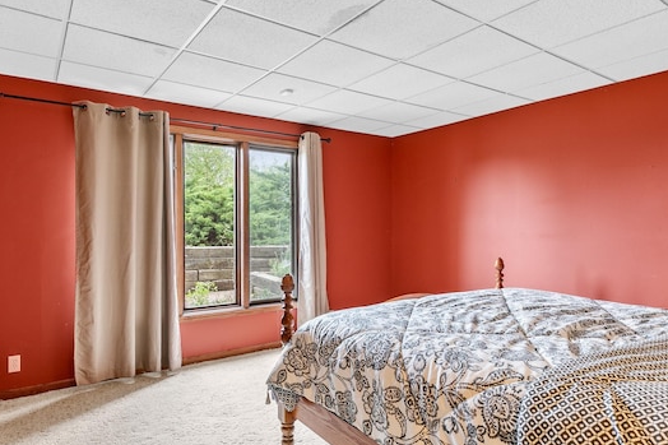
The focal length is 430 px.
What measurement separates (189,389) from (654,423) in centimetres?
291

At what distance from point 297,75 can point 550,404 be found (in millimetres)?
2556

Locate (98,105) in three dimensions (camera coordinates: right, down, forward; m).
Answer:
(-1.86, -0.92, 3.23)

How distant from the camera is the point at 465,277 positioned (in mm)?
4446

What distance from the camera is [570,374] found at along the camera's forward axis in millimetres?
1434

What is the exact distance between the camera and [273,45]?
2544 mm

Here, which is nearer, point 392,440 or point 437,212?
point 392,440

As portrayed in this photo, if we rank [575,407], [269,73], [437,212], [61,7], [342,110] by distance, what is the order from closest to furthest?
[575,407] < [61,7] < [269,73] < [342,110] < [437,212]

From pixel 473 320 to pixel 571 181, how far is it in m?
2.07

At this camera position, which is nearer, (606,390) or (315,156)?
(606,390)

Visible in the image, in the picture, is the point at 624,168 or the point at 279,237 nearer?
the point at 624,168

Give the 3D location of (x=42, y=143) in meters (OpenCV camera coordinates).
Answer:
(-2.23, -0.61, 3.11)

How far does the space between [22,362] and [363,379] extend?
9.03 feet

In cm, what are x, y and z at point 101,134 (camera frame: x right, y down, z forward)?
(-184, -70, 324)

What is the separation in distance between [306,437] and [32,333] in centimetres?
223

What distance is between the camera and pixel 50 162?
3.14 metres

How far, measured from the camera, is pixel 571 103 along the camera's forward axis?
366 centimetres

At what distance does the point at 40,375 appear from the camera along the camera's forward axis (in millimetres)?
3090

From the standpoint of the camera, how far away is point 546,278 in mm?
3815

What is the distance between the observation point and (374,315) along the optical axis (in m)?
2.31

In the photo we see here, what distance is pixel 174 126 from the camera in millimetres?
3714

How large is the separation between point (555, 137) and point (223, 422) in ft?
11.3

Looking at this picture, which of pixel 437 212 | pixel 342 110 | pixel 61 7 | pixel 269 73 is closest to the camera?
pixel 61 7
